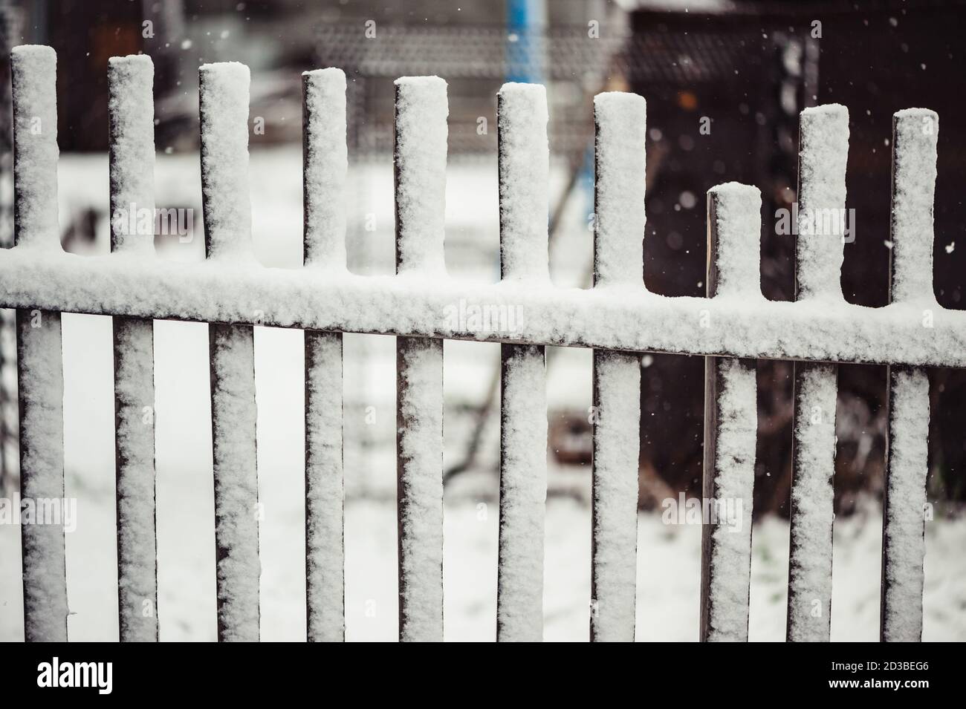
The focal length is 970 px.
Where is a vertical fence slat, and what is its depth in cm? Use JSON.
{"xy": [39, 340], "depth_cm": 101.2}
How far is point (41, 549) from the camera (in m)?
1.04
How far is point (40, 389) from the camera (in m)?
1.02
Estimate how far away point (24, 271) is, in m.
0.98
